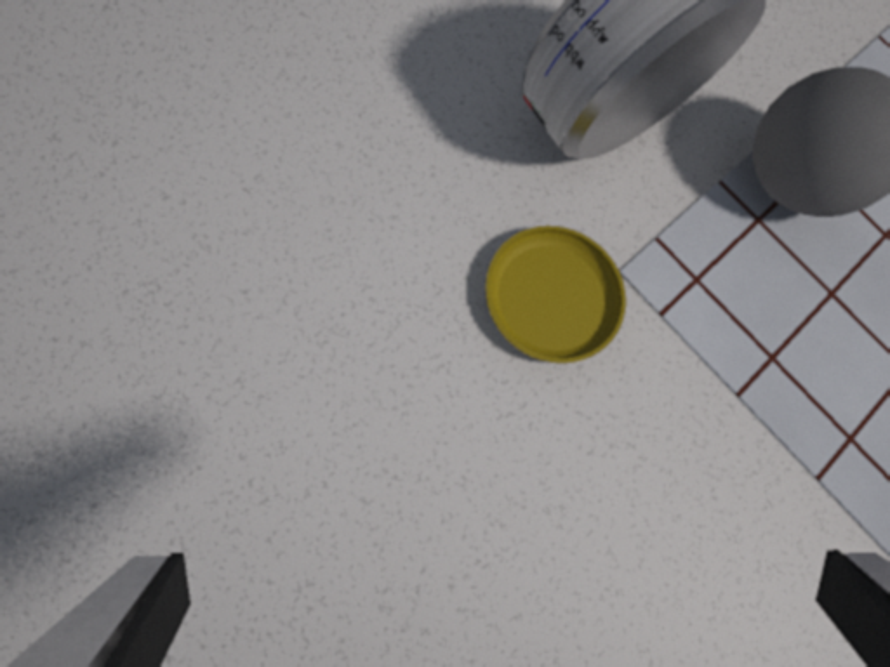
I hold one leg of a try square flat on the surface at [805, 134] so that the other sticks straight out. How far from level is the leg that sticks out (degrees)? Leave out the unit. 29
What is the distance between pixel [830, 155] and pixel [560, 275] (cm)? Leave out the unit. 10
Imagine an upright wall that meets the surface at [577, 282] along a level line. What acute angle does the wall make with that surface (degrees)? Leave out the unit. 90
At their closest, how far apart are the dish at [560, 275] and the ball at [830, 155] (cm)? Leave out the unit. 7
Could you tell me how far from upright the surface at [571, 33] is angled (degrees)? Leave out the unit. 30
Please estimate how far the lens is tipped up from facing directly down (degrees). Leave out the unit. 18
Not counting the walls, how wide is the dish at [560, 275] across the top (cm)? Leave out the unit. 5
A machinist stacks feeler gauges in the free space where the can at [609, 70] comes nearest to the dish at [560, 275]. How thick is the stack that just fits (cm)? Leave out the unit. 3
